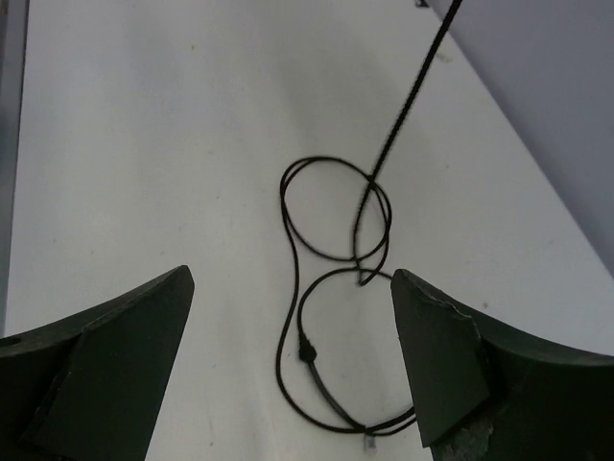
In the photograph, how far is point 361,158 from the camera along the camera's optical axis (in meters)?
0.510

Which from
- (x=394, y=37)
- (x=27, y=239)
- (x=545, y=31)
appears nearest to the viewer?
(x=27, y=239)

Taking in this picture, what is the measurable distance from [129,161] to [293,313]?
256 mm

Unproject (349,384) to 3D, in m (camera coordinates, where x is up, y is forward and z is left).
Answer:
(-0.143, 0.361, -0.041)

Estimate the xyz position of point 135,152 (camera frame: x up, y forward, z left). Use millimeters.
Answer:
(99, 439, 202)

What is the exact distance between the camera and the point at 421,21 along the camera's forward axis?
0.727 metres

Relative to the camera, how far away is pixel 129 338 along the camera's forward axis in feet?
0.317

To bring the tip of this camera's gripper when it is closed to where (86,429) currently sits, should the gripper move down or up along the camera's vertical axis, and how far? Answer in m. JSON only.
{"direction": "down", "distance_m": 0.024}

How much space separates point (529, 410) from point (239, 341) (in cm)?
32.2

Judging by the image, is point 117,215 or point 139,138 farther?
point 139,138

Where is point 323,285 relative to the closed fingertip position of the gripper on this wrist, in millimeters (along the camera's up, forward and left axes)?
(-37, 257, -24)

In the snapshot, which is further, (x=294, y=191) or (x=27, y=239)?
(x=294, y=191)

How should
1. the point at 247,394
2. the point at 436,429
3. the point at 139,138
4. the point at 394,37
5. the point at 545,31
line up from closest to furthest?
the point at 436,429 < the point at 247,394 < the point at 139,138 < the point at 545,31 < the point at 394,37

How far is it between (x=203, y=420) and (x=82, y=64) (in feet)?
1.527

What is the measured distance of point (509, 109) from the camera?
625 millimetres

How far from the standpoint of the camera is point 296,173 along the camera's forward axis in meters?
0.474

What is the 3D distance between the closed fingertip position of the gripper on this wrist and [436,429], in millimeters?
73

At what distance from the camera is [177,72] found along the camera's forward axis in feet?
1.697

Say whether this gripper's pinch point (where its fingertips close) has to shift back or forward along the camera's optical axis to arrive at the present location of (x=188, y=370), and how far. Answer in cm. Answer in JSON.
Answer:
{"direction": "forward", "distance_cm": 18.8}

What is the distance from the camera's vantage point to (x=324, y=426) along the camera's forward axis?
1.099 ft

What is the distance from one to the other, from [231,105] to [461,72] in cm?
42.8

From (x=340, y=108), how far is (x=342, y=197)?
16.1 centimetres

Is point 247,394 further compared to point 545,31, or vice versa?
point 545,31

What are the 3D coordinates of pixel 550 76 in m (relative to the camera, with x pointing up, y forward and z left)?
(0.237, 0.551, -0.360)

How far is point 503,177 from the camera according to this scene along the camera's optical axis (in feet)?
1.817

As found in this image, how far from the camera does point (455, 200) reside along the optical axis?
510 mm

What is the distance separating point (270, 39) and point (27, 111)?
356mm
